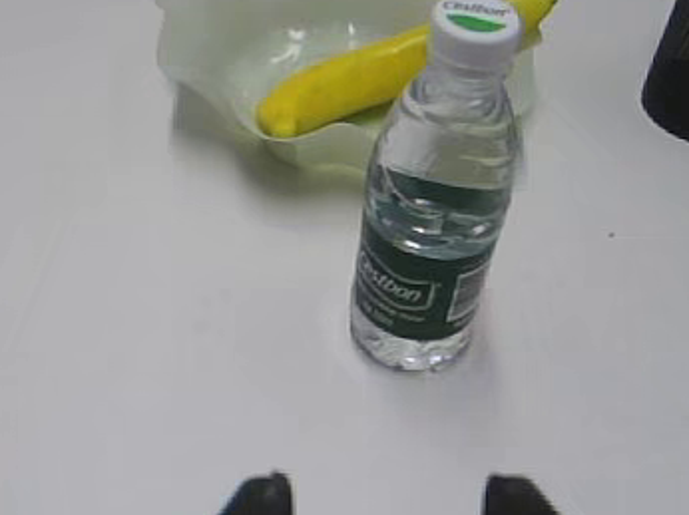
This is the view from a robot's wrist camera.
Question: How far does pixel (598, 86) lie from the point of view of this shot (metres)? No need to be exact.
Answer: 0.62 metres.

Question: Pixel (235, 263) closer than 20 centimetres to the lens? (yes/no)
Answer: No

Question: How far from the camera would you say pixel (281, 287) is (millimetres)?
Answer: That's 473 millimetres.

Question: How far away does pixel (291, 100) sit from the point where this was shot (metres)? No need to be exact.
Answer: About 0.52 metres from the camera.

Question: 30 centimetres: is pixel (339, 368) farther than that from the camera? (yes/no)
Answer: Yes

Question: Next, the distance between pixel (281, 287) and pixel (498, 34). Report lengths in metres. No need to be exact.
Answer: ~0.19 metres

